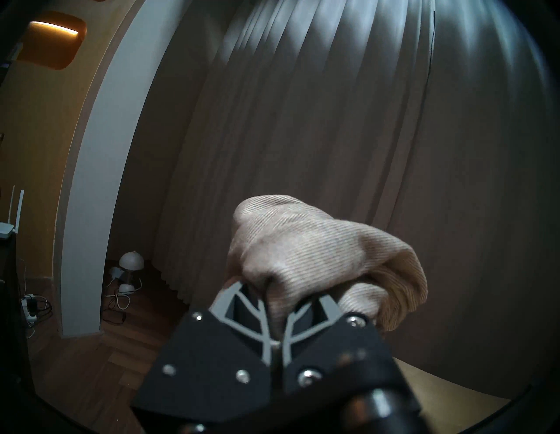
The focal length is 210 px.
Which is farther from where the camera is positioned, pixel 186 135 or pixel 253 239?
pixel 186 135

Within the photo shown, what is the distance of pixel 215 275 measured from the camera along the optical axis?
4.676 ft

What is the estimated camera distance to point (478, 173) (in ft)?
2.398

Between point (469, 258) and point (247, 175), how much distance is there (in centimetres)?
124.4

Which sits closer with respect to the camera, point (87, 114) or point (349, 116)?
point (87, 114)

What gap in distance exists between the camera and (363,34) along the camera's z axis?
104.9 cm

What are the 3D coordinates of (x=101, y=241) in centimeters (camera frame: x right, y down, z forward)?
(-83.3, 12.1, 91.1)

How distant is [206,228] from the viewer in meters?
1.555

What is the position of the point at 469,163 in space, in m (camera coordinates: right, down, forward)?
(0.796, -0.216, 0.755)

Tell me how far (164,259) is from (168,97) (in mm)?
1467

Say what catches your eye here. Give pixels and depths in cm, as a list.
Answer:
- bunched fabric (303, 251): 9.9 cm

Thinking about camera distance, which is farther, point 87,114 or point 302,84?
point 302,84

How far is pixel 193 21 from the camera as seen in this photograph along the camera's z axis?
1.663 m

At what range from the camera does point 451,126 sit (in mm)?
801

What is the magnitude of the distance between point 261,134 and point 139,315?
4.694 ft

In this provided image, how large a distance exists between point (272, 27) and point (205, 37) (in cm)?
79.6

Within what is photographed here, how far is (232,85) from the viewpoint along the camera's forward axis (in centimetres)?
166.5

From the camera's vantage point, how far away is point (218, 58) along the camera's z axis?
74.80 inches
